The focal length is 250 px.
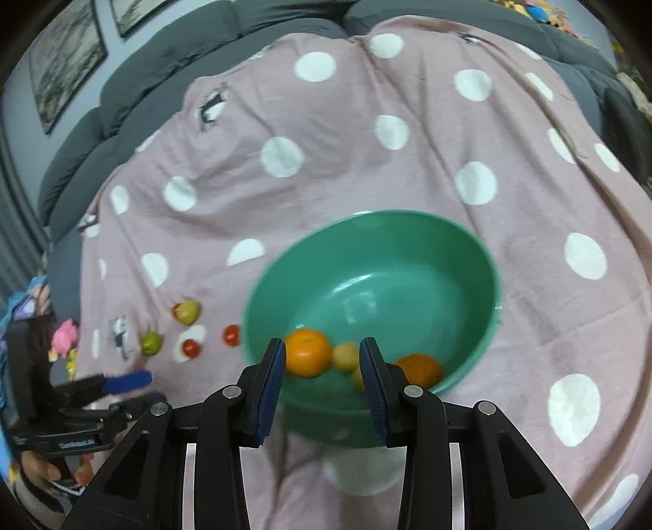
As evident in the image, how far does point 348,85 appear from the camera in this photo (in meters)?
0.327

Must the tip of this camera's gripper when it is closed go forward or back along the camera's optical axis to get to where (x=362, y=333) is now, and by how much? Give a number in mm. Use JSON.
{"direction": "forward", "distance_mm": 115}

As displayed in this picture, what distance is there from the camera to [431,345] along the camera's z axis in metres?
0.207

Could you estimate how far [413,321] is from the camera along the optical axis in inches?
9.11

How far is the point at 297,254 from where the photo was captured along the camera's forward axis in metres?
0.260

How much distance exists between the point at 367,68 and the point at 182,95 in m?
0.439

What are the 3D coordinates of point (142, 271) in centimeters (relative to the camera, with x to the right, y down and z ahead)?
(-36.8, -1.6, 41.1)

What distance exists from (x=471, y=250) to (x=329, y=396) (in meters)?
0.169

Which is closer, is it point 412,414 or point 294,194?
point 412,414

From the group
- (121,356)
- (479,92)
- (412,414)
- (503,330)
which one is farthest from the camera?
(121,356)

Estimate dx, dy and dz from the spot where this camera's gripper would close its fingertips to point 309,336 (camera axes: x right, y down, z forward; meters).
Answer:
(-0.015, 0.013, 0.088)

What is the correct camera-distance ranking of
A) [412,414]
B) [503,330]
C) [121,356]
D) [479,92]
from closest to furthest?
[412,414], [503,330], [479,92], [121,356]

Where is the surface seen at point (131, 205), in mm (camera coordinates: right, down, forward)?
(-413, -159, 402)

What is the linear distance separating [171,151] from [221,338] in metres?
0.362

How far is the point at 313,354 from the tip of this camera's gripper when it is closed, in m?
0.083

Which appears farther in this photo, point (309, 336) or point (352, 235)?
point (352, 235)

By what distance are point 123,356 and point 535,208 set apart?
68.7cm

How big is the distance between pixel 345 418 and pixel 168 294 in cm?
42.1

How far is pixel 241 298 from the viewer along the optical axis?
357 millimetres

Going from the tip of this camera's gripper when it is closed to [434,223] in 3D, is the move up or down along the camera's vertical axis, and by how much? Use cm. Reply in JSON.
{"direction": "up", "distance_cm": 8.9}

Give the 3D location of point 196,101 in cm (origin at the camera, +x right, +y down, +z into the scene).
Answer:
(-25.3, -35.1, 35.3)

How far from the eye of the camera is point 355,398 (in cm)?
18.9

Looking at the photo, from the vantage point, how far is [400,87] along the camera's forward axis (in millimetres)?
335

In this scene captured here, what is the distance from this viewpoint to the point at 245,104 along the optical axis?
1.095 ft

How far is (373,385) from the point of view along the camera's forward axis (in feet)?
0.288

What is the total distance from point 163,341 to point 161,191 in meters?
0.282

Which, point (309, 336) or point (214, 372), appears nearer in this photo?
point (309, 336)
